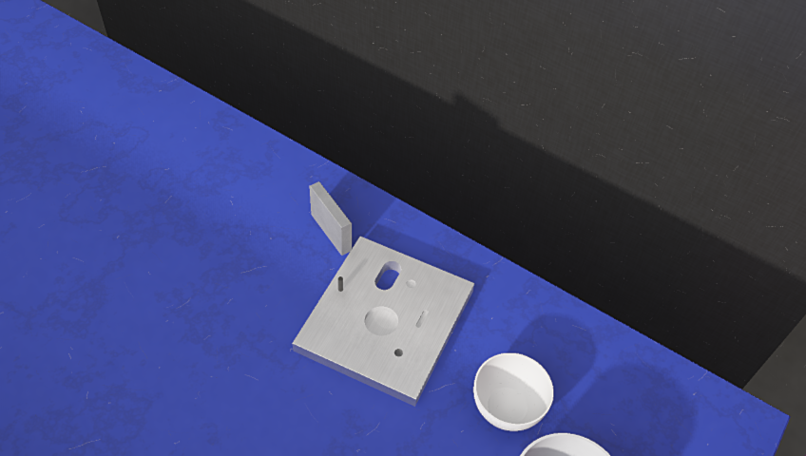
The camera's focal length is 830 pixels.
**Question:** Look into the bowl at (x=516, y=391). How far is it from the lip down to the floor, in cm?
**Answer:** 4.6 centimeters.

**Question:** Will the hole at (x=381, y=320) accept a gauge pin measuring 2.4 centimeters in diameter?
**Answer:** Yes.

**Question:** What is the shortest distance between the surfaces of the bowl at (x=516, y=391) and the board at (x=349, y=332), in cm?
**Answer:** 5.5 centimeters.

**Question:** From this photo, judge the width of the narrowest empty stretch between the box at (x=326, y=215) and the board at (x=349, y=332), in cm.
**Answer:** 0.5 centimeters.

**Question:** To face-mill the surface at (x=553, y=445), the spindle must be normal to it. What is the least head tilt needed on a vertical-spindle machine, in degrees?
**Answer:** 90 degrees.

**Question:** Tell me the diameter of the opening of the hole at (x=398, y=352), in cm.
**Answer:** 1.1 centimeters.

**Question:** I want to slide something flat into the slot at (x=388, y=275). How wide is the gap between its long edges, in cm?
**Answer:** 2.4 centimeters.

